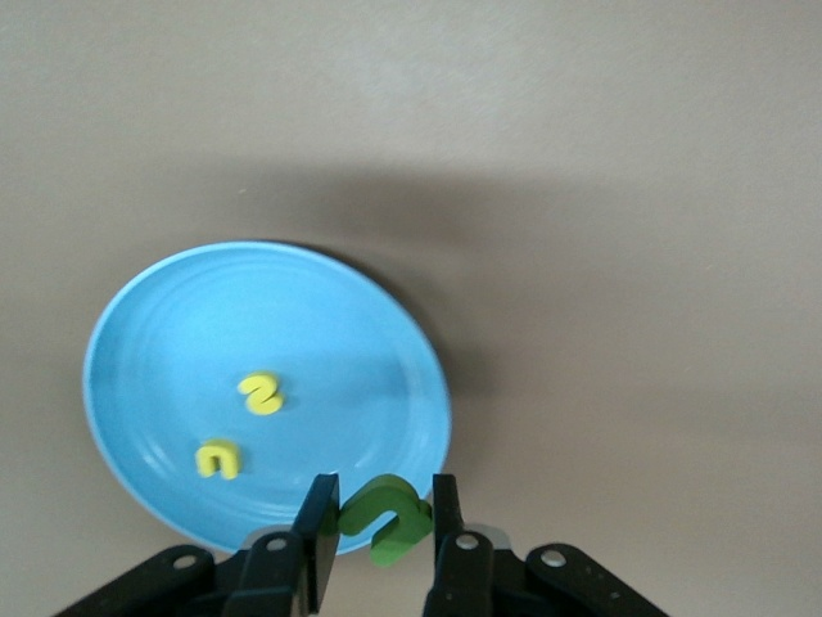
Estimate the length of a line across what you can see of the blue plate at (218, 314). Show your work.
True size ≈ 19.0 cm
Edges: (94, 434), (425, 337)
Size in pixels = √((425 - 94)² + (434 - 337)²) = 345 px
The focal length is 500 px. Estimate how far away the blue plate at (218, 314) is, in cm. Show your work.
Depth = focal length · true size / size in pixels = 500 · 19.0 / 345 = 27.5 cm
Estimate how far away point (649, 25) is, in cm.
22.1
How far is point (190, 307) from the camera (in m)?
0.265
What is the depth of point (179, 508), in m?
0.296
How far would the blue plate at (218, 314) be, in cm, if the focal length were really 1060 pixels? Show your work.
Depth = focal length · true size / size in pixels = 1060 · 19.0 / 345 = 58.4 cm
